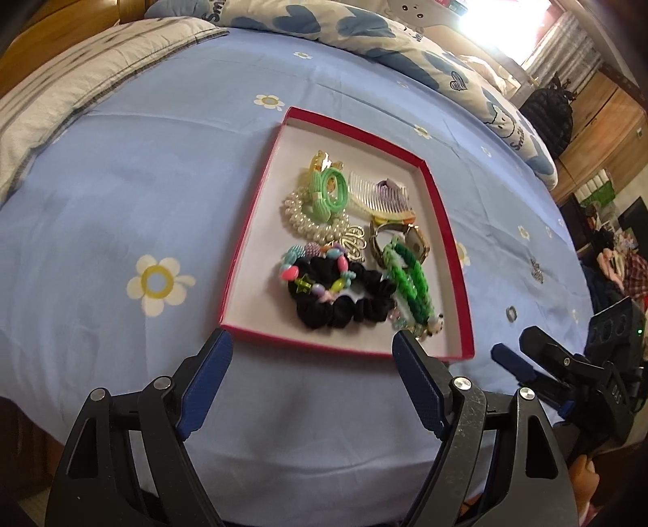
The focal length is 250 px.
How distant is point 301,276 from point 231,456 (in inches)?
5.19

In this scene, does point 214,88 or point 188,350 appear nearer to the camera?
point 188,350

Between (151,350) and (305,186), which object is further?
(305,186)

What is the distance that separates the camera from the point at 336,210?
0.221 meters

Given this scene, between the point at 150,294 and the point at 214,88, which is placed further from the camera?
the point at 214,88

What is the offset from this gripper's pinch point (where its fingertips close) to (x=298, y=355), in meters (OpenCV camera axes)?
(-0.009, 0.026, 0.033)

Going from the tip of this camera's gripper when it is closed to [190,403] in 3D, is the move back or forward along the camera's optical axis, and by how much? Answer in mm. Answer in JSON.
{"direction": "back", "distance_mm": 64}

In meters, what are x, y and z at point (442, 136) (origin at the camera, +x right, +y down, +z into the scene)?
(0.303, -0.304, 0.468)

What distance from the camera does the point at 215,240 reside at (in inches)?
7.30

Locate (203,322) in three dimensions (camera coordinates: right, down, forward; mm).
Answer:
(-73, 36, 152)

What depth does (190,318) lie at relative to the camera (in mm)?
150

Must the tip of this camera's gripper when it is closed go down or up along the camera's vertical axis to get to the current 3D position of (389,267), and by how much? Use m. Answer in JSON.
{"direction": "up", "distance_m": 0.034}

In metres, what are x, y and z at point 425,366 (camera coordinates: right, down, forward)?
(0.043, 0.038, 0.083)

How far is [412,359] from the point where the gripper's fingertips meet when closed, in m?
0.056

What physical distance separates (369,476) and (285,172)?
0.287 m

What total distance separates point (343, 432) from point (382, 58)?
0.955 m

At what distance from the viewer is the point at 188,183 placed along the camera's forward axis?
0.203 metres

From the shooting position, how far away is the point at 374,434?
0.493ft

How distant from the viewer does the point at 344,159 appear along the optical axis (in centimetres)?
29.3

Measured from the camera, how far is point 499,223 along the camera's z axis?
15.14 inches

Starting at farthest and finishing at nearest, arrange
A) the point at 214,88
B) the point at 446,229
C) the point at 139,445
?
the point at 214,88
the point at 446,229
the point at 139,445

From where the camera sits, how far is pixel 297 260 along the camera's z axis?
0.184 metres

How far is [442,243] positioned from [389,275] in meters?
0.100

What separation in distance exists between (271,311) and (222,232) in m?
0.076

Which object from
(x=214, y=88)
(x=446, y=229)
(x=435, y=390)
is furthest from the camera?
(x=214, y=88)

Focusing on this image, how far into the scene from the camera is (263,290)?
179mm
